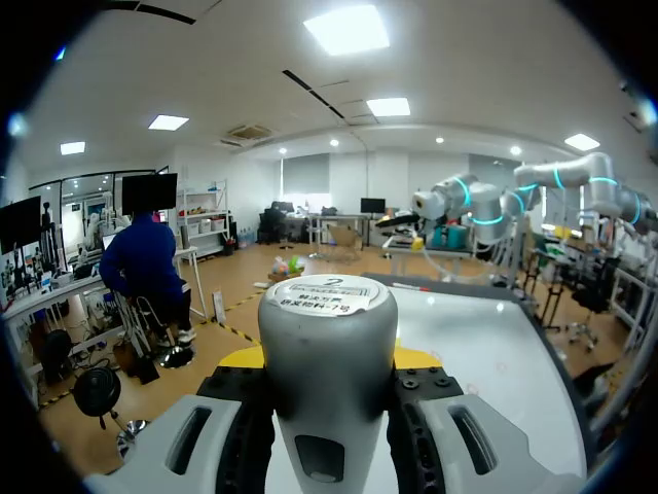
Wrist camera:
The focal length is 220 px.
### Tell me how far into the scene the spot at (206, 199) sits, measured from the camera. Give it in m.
4.234 m.

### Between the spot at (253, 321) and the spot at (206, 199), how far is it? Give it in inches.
144.8 in.

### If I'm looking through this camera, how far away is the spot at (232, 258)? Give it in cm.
417.8 cm.

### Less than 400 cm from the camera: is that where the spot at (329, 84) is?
Yep.

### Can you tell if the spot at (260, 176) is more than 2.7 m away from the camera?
Yep.

